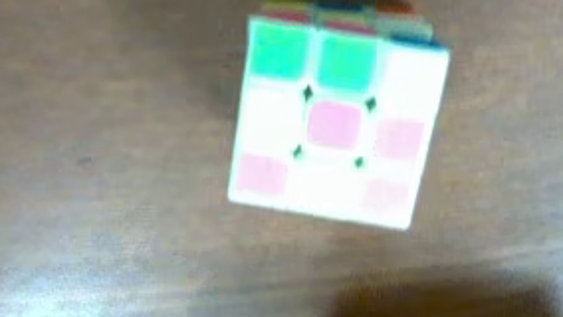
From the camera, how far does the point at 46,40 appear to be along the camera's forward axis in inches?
9.69

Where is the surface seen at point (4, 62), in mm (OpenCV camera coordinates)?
(-106, -37, 251)

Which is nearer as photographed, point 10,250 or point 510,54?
point 510,54

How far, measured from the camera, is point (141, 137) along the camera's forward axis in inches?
10.12

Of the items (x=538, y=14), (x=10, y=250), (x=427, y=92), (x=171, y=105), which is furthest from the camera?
(x=10, y=250)

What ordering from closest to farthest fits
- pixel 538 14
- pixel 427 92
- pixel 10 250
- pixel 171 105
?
pixel 427 92
pixel 538 14
pixel 171 105
pixel 10 250

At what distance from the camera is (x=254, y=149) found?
0.631 feet

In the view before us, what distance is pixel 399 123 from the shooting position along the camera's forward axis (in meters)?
0.184

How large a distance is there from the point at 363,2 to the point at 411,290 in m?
0.121

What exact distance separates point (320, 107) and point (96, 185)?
12.1cm

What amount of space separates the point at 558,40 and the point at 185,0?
13.7 cm

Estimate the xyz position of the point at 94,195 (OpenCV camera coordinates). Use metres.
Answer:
(-0.076, 0.015, 0.268)

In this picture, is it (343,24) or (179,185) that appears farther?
(179,185)

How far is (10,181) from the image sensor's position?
0.270 metres

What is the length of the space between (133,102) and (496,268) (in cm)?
16.1

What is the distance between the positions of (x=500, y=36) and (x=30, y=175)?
0.192 m

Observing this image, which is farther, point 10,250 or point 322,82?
point 10,250

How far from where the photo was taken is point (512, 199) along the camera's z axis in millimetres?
251

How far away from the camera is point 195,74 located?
0.245 m

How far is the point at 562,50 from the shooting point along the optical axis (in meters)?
0.228

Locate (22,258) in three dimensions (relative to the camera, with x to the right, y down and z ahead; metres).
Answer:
(-0.109, 0.042, 0.283)

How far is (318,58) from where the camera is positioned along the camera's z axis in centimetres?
18.0
